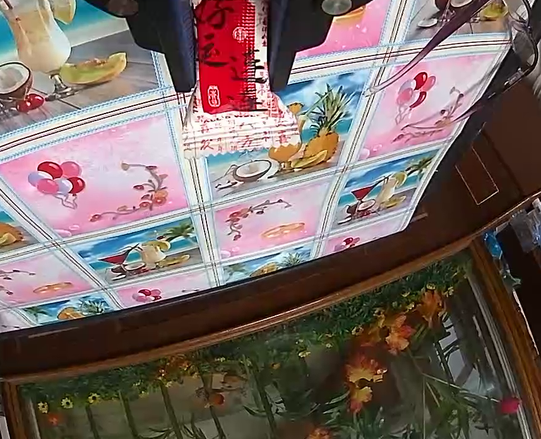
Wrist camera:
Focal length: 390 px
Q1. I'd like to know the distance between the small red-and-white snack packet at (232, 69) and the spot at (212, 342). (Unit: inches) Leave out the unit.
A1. 47.1

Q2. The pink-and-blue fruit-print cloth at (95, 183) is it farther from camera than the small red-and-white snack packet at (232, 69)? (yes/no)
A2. Yes.

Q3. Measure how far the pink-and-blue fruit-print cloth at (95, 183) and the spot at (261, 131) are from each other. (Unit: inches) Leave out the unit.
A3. 7.5

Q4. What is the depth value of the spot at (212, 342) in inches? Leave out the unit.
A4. 47.4

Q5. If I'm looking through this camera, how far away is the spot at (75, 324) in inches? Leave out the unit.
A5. 21.3

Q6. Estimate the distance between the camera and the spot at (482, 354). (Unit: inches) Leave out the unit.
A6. 48.3

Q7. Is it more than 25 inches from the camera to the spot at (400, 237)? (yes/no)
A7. Yes.

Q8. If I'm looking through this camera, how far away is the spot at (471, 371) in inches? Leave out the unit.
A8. 47.5

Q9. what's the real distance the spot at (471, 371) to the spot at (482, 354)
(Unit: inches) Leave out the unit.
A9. 2.9

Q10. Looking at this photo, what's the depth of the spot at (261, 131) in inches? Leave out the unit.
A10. 5.0

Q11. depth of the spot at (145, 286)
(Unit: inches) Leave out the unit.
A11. 19.2

